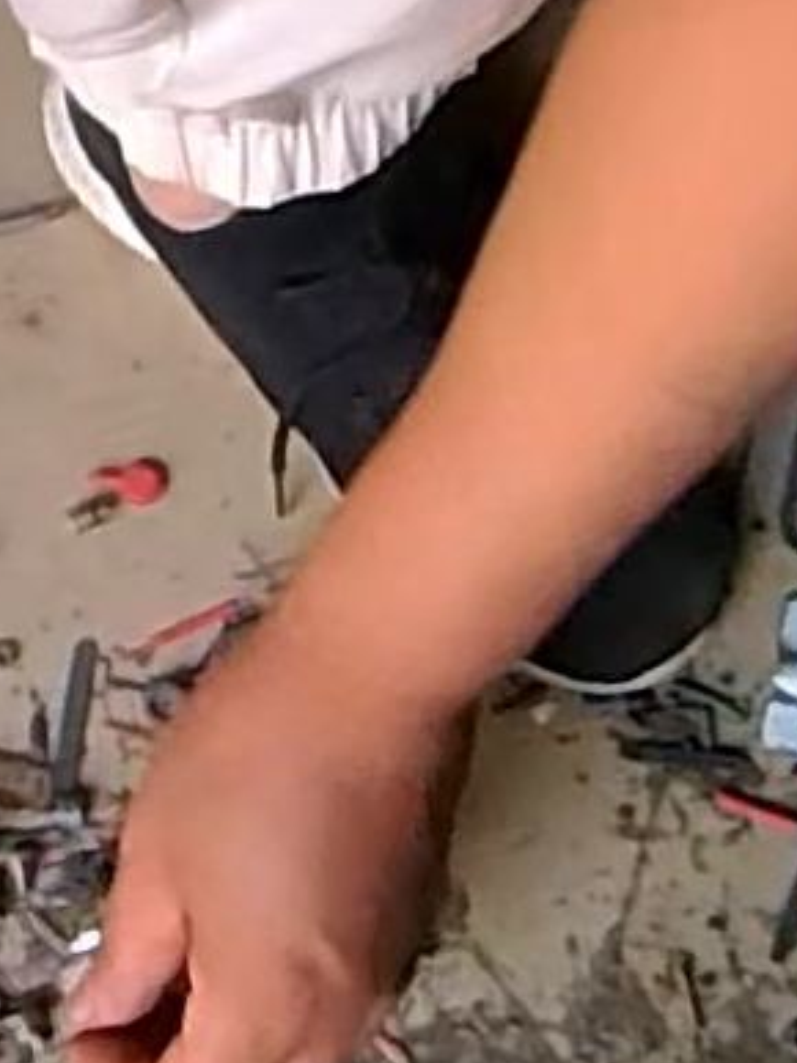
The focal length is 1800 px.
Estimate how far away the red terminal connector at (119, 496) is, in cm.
51.4
